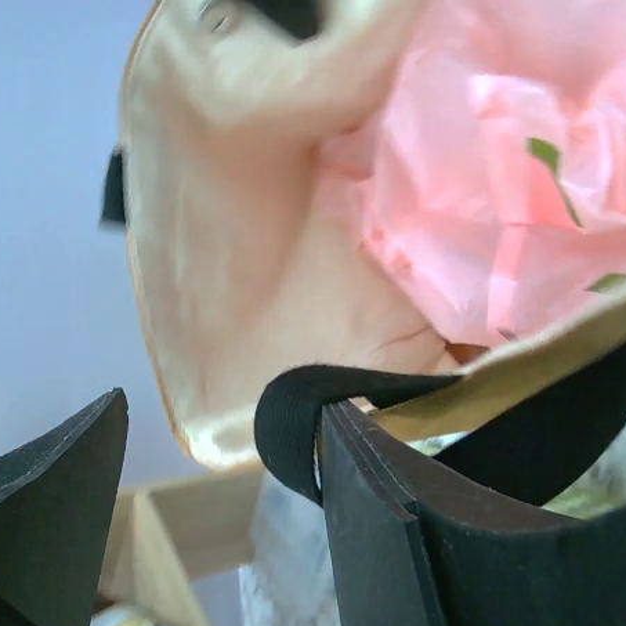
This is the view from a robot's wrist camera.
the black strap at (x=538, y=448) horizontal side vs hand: Right.
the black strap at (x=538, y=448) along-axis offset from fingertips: 0.006 meters.
